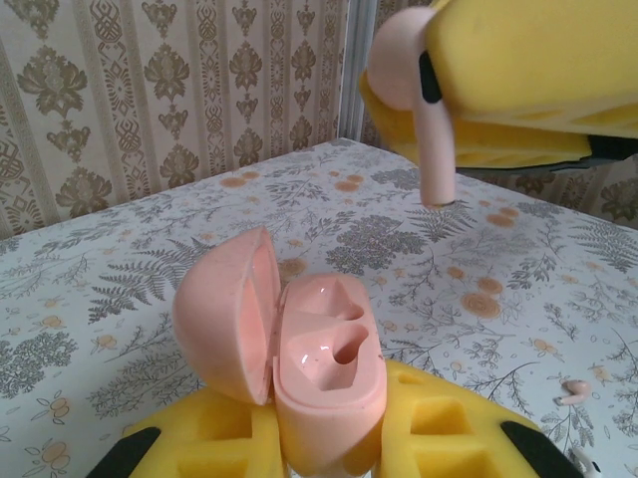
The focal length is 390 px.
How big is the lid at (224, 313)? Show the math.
Actual span ≈ 3.1 cm
Edge pixels: (215, 389), (234, 237)
Apparent span = √((234 − 215)² + (389 − 237)²) = 153 px
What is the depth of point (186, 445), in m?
0.060
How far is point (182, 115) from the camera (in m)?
0.570
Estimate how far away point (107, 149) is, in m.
0.502
